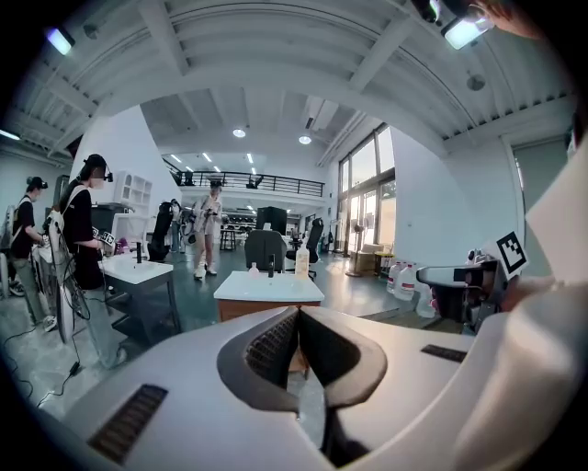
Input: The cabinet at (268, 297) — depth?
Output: 0.72 m
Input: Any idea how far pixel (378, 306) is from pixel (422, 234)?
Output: 1.71 m
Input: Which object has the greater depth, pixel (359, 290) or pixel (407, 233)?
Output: pixel (407, 233)
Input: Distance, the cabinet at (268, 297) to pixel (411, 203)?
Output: 3.18 m
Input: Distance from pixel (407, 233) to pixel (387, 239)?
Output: 0.95 m
